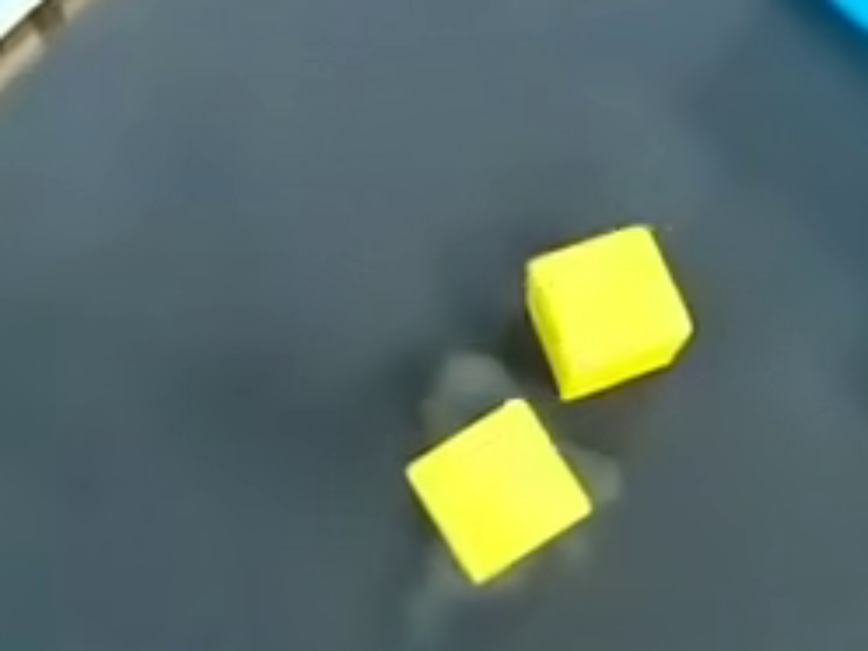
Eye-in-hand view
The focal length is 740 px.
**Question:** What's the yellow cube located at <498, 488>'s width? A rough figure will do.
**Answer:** 3 cm

